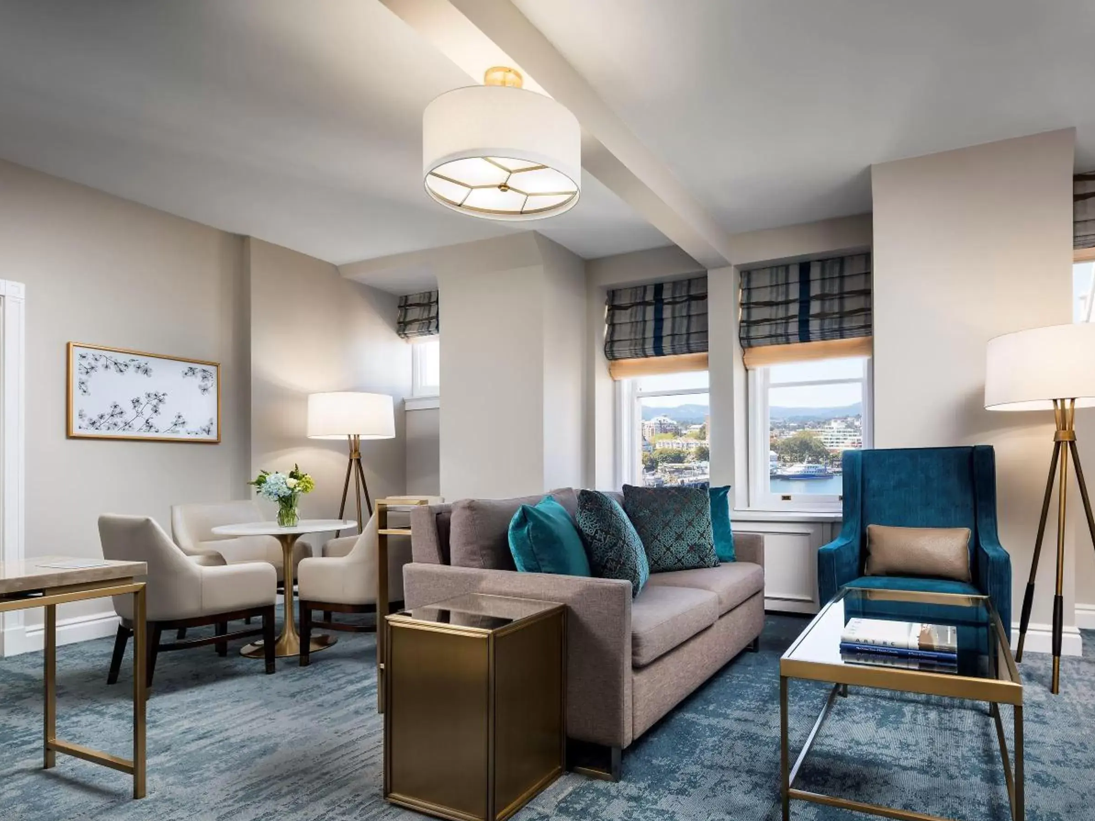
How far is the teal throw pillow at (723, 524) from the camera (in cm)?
391.8
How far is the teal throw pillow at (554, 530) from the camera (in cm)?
262.7
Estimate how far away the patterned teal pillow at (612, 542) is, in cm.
283.2
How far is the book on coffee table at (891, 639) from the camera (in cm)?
215.8
